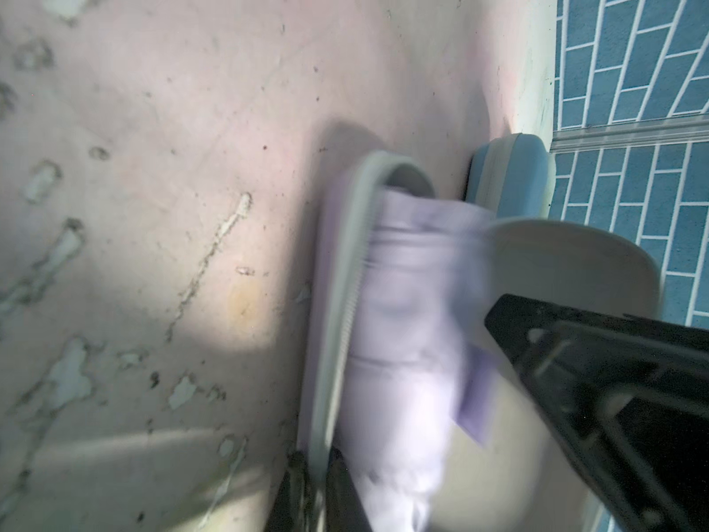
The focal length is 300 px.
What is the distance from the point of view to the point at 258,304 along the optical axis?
0.086 m

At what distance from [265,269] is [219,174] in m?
0.028

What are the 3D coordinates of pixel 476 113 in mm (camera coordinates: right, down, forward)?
(85, -102, 235)

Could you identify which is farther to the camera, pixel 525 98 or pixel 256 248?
pixel 525 98

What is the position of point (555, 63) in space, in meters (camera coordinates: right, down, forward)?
(0.344, -0.331, 0.599)

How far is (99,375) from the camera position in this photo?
0.054 meters

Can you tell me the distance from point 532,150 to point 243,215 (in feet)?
0.656

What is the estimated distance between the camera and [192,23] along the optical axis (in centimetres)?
6.3

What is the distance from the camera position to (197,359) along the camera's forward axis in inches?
2.83

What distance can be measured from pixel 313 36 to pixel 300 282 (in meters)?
0.070

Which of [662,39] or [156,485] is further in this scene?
[662,39]

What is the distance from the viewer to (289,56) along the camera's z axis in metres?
0.085

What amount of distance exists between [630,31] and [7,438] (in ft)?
2.526

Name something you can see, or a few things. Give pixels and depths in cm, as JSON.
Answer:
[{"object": "blue sleeve", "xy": [508, 179], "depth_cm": 20.7}]

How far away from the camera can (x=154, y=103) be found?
58 mm

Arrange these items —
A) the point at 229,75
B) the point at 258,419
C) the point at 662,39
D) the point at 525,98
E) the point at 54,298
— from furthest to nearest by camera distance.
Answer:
the point at 662,39 > the point at 525,98 > the point at 258,419 > the point at 229,75 > the point at 54,298

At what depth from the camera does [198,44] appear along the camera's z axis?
2.54 inches

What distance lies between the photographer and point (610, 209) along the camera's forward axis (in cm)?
71.2
